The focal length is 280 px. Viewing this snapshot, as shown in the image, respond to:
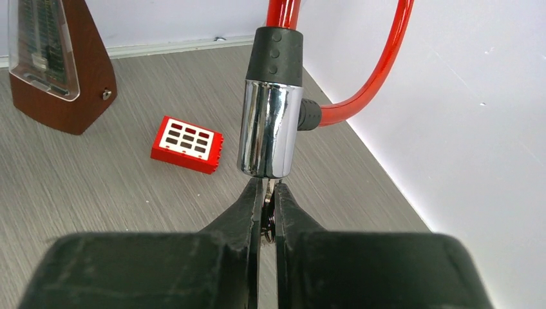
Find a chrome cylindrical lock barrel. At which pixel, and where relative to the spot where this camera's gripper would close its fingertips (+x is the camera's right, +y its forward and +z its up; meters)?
(270,129), offset (0.001, -0.039, 0.027)

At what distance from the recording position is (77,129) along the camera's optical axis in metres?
0.389

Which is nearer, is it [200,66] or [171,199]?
[171,199]

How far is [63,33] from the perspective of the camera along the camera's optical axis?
300 millimetres

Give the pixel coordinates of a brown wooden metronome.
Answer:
[58,64]

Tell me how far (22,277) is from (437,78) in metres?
0.690

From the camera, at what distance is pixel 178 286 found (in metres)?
0.030

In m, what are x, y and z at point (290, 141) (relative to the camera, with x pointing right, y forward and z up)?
(0.007, 0.118, 0.006)

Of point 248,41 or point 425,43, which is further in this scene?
point 248,41

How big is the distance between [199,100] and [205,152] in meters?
0.138

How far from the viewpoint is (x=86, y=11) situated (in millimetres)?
309

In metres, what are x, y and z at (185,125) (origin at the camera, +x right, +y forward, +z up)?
(-0.142, 0.443, 0.048)

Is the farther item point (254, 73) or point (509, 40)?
point (509, 40)

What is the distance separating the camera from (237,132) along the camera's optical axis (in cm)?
52.5

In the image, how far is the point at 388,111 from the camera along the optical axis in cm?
62.3

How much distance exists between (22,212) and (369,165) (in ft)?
1.991

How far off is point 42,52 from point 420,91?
61.4 centimetres

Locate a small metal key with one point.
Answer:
[270, 215]

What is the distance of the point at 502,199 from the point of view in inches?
20.44

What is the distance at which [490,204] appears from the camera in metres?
0.537
